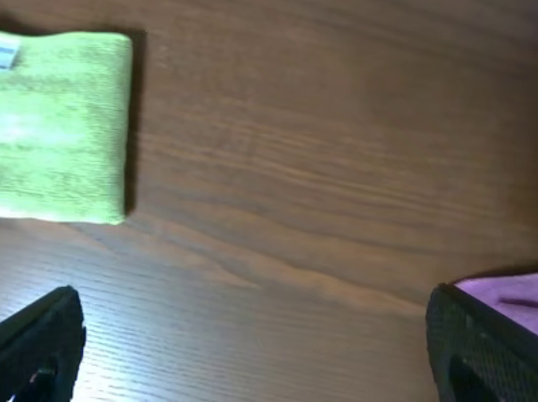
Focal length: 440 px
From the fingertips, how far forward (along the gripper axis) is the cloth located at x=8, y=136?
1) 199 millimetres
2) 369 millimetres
1
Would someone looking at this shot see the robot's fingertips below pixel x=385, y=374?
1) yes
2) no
2
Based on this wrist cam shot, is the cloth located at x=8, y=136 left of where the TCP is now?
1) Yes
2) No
1
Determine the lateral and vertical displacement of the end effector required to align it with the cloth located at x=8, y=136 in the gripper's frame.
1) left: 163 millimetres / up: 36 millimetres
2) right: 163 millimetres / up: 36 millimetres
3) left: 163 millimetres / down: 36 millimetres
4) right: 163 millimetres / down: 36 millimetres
3
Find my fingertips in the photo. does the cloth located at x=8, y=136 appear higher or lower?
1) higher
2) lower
1
